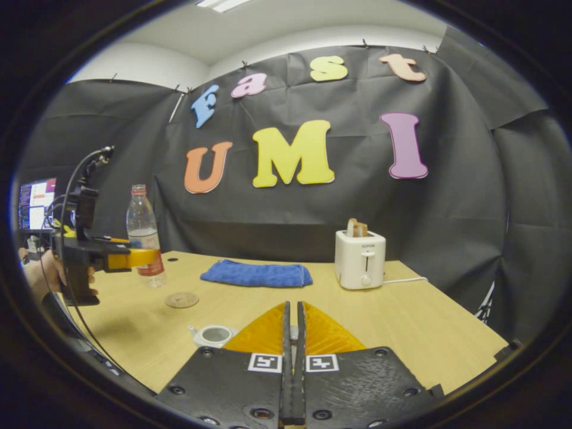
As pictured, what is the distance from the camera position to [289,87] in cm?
87.0

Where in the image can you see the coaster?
(181, 300)

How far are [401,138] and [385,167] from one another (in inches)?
6.30

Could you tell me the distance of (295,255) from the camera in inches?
33.52

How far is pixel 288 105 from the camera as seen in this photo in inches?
34.07

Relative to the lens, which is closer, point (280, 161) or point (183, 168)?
point (280, 161)

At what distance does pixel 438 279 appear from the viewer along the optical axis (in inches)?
23.09

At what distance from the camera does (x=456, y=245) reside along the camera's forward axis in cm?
55.4

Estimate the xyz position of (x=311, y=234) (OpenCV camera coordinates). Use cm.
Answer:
(10.9, 9.2, 81.0)

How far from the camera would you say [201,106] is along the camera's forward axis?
1.169m

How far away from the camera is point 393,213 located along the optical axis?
67.9 centimetres

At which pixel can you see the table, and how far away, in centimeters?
(438, 325), 23.4 centimeters

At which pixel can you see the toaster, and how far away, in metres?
[360, 259], 0.481 metres

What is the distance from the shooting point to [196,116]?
1.187 metres

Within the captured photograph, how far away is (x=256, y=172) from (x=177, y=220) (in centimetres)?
68.6

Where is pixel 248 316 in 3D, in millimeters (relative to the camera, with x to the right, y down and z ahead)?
(-83, 247, 364)

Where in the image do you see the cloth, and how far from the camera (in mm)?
(257, 274), 601 mm

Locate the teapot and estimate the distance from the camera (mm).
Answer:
(214,335), 210 mm

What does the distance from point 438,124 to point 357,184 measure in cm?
50.9

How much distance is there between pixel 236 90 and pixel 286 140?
2.221 feet

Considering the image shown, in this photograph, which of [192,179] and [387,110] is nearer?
[387,110]

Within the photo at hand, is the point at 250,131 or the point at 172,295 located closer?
the point at 172,295
